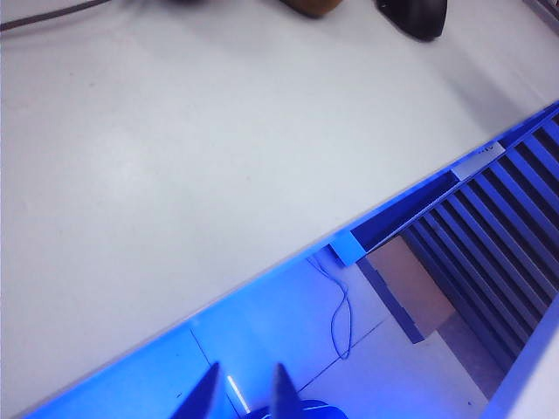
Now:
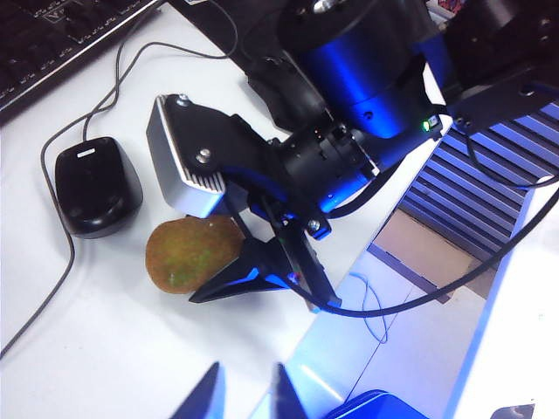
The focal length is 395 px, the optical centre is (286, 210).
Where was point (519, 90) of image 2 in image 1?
moved
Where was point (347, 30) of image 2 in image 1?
moved
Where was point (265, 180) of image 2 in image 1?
out of view
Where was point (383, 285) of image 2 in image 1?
[360, 301]
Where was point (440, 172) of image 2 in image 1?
[458, 210]
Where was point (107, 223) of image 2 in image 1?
out of view
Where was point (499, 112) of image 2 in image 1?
moved
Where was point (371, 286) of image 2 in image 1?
[349, 298]
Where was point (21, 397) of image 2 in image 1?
out of view
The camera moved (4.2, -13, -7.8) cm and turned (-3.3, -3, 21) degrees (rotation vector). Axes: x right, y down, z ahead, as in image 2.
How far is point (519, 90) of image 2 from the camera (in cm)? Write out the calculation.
Same point in image 1: it moved, so can't triangulate
Estimated depth ≈ 19.0 cm
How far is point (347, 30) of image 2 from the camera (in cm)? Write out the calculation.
Same point in image 1: it moved, so can't triangulate
Estimated depth ≈ 17.0 cm
